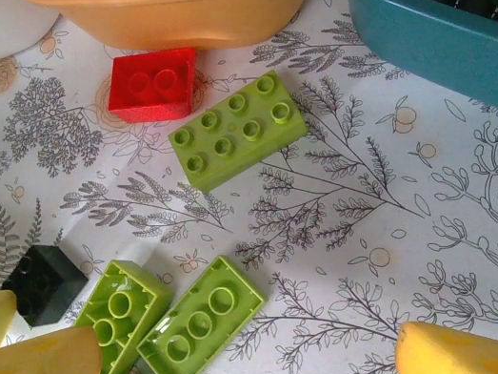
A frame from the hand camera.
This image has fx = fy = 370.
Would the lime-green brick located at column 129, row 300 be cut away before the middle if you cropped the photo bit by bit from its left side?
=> Yes
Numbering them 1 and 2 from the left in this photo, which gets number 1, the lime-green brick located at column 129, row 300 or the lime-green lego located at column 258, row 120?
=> The lime-green brick
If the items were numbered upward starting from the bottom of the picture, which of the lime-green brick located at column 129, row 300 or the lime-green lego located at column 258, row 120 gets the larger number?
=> The lime-green lego
